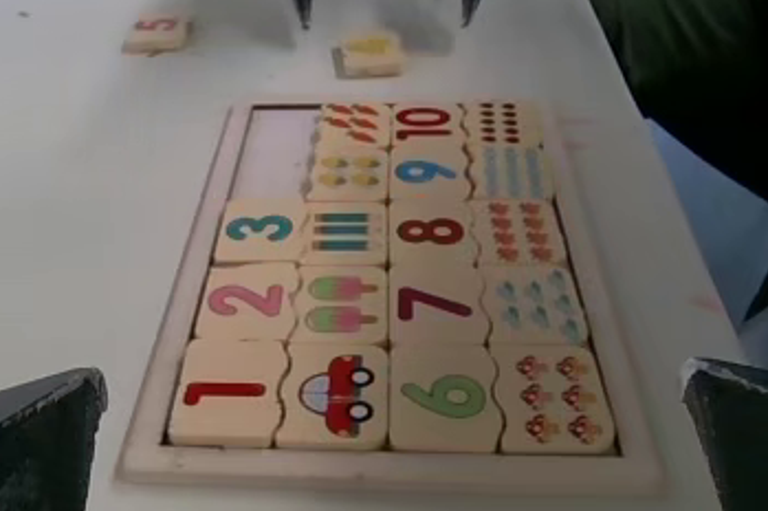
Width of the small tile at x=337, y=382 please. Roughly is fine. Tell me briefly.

Approximately 27 millimetres.

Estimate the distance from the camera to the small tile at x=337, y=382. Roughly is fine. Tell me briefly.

I'd say 235 millimetres.

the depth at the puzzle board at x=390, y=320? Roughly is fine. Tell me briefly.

Estimated at 252 millimetres.

